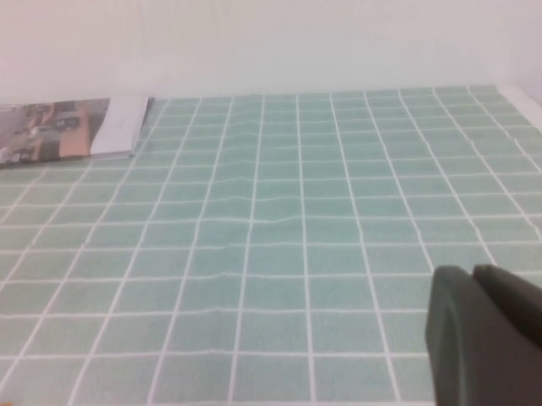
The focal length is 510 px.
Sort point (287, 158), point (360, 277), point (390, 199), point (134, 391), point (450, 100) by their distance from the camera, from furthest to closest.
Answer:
point (450, 100), point (287, 158), point (390, 199), point (360, 277), point (134, 391)

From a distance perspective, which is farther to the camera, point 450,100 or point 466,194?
point 450,100

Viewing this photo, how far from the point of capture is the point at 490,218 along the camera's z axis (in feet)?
1.507

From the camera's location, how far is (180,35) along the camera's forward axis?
0.737m

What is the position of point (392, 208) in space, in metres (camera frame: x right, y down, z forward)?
(0.121, 0.000, 0.483)

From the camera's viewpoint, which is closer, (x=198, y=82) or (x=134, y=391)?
(x=134, y=391)

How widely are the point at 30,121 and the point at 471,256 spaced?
59.9 centimetres

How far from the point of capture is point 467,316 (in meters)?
0.090

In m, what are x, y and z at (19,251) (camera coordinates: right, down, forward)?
(-0.216, 0.038, 0.457)

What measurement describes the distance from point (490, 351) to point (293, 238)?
0.370m

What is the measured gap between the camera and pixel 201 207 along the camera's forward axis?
50.5cm

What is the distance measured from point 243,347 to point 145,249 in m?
0.151

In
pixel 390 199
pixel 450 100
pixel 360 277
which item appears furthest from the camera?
pixel 450 100

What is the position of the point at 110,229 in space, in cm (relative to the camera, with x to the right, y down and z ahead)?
(-14.3, 1.9, 47.9)

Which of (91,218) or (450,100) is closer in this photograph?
(91,218)

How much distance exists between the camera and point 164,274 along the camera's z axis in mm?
414

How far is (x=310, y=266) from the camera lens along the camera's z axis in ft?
1.354

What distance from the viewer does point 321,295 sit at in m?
0.381

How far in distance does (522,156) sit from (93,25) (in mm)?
587

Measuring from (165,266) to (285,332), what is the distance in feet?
0.418

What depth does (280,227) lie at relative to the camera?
0.464 metres

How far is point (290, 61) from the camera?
75.4 cm

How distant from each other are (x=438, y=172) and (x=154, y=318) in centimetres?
33.4
